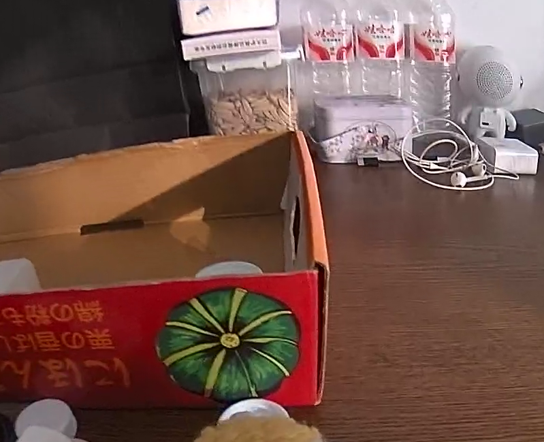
Query: I'm trying to tell which is farther from the camera, the point at (433, 180) or the point at (62, 308).
Result: Probably the point at (433, 180).
Query: I'm trying to tell which is farther from the camera, the point at (97, 319) or the point at (161, 90).
Result: Probably the point at (161, 90).
Query: I'm trying to tell which is farther from the camera, the point at (312, 376) or the point at (492, 30).
Result: Probably the point at (492, 30).
Query: I need the actual distance from the point at (492, 30) to the point at (62, 308), not the on-screen one. [centimeters] A rough figure will do.
Result: approx 63 centimeters
Query: I'd like the distance from the camera to the point at (370, 286). [centimeters] A rough figure will do.
Result: Looks like 31 centimeters.
Query: how far between the point at (97, 319) and the point at (433, 180)
[centimeters] A rough figure will do.
Result: Around 38 centimeters, point to point.
